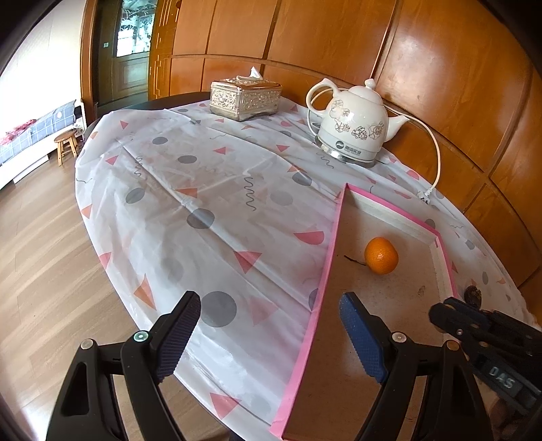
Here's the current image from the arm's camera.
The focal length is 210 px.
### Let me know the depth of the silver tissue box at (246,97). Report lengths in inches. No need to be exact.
16 inches.

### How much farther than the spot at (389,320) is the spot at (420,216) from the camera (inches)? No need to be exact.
5 inches.

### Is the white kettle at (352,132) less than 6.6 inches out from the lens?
No.

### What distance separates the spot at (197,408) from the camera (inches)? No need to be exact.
5 inches.

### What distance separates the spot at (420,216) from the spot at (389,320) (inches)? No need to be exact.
9 inches.

